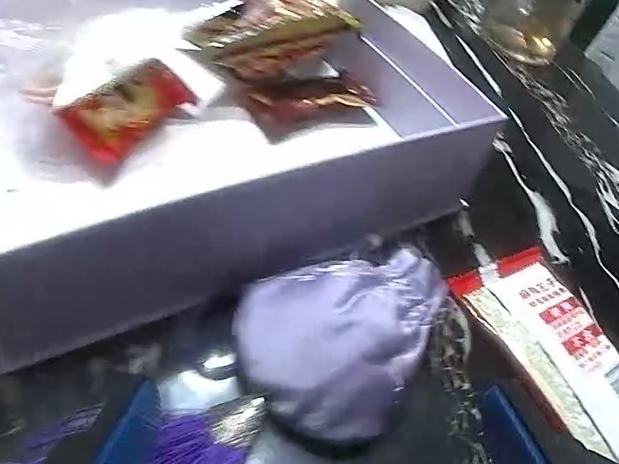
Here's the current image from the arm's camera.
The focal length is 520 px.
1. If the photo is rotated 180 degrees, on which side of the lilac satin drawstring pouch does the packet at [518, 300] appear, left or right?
left
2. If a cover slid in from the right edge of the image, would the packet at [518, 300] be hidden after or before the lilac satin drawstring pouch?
before
